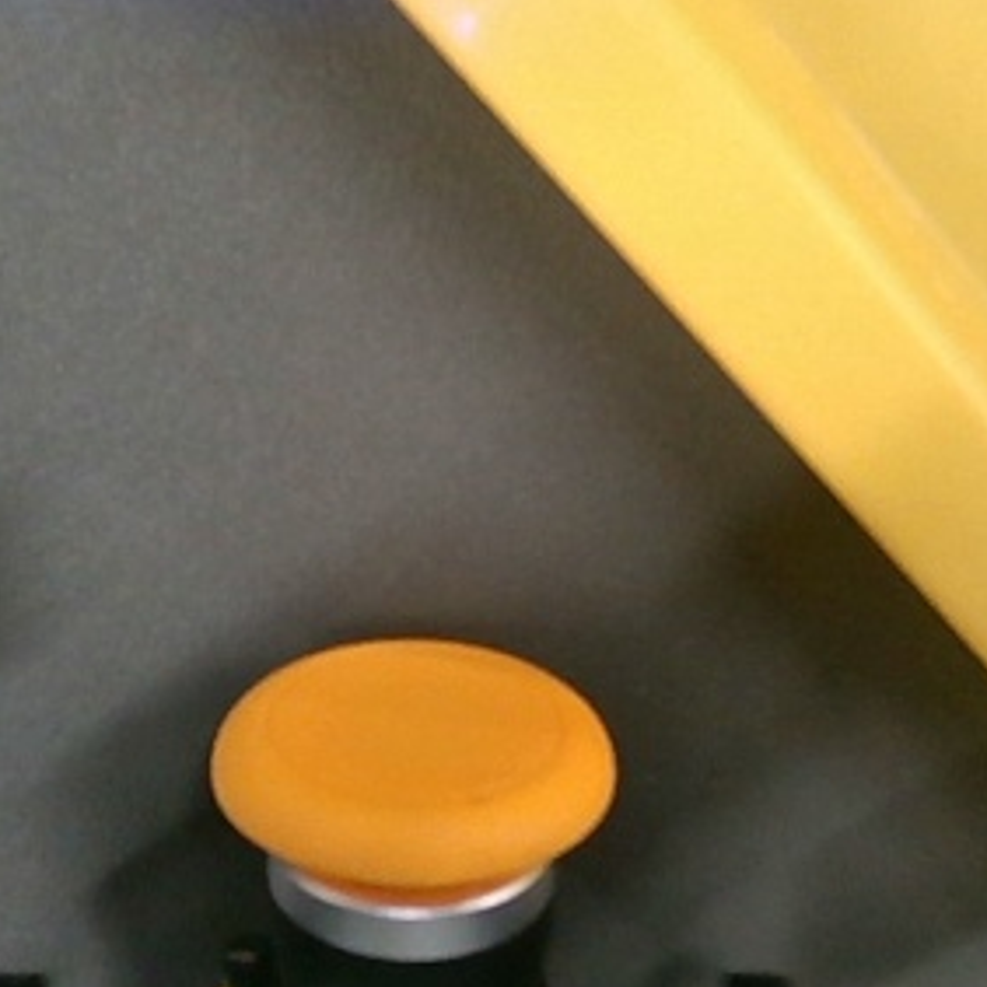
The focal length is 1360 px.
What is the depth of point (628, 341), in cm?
13.9
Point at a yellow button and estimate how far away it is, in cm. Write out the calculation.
Pixel: (404, 764)
Endpoints: (211, 768), (614, 768)
Apparent size = 614 - 211 = 403 px
Real size ≈ 3.9 cm
Depth = focal length · real size / apparent size = 1360 · 3.9 / 403 = 13.2 cm
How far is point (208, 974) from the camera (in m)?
0.163
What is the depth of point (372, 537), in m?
0.146
